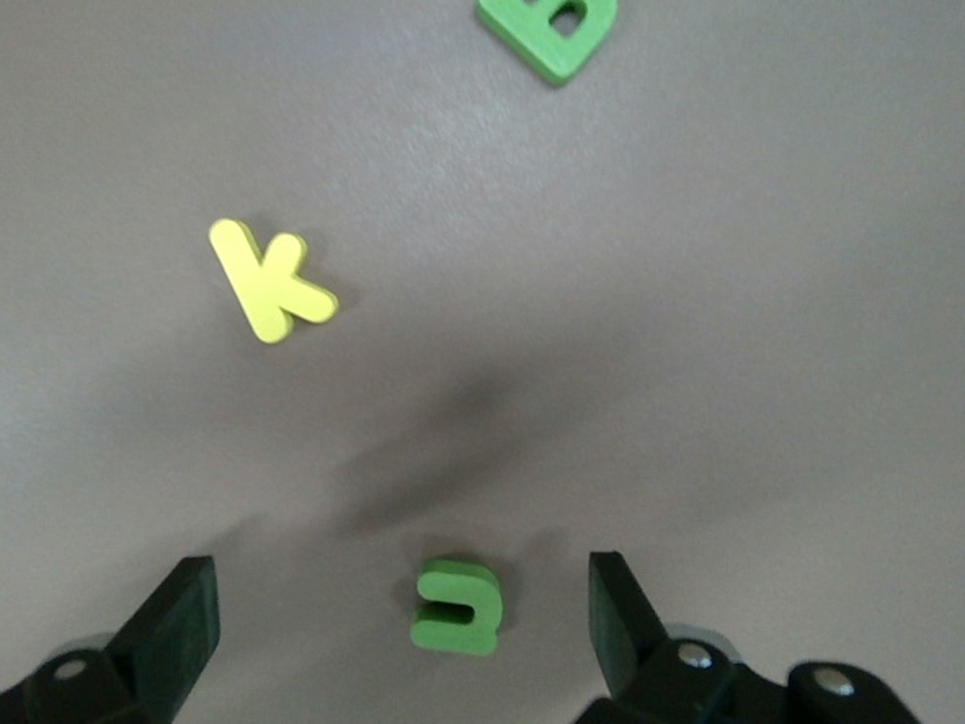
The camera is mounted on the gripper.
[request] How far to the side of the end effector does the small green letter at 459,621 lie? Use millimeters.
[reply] 15mm to the right
